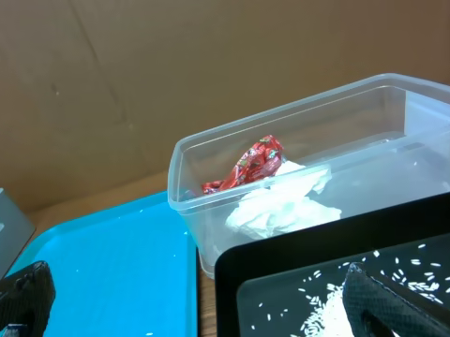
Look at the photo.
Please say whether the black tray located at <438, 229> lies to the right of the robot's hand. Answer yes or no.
Yes.

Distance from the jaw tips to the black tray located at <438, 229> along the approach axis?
16.3 centimetres.

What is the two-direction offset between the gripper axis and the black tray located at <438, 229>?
Right by 22.5 centimetres and down by 10.0 centimetres.

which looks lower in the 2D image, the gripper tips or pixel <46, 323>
Pixel <46, 323>.

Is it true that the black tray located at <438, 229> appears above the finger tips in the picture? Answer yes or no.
Yes.

